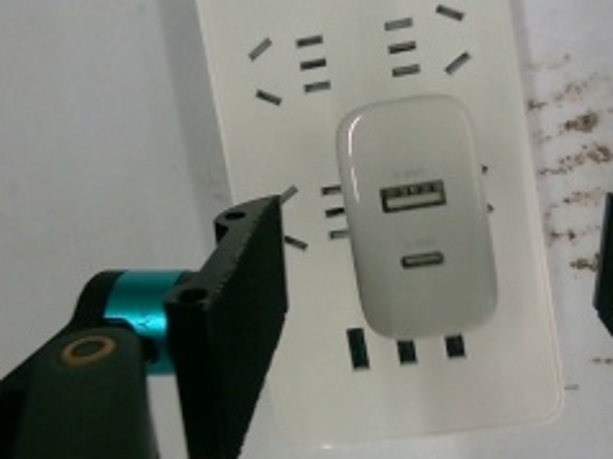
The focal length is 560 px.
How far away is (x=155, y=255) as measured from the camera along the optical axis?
0.208 metres

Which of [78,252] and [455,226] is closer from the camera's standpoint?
[455,226]

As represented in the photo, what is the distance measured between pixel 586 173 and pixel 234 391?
140 mm

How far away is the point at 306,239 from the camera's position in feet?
0.537

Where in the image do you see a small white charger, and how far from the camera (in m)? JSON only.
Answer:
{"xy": [419, 214], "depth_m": 0.140}

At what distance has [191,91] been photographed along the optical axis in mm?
196

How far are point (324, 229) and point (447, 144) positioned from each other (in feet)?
0.146

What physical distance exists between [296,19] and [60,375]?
0.391ft

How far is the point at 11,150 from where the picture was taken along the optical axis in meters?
0.216

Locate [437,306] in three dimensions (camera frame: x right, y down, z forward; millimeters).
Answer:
(34, 20, 144)

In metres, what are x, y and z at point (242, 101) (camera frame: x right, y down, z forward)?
(-0.018, -0.037, 0.163)

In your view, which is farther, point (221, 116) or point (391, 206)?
point (221, 116)

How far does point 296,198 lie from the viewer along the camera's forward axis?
163mm

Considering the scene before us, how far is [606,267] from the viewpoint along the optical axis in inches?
3.80

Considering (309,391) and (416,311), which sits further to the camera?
(309,391)

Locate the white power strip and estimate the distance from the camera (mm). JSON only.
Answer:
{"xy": [265, 62], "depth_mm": 159}

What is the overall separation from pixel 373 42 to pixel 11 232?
0.153 m

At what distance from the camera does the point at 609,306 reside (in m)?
0.095

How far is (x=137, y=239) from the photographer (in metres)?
0.209
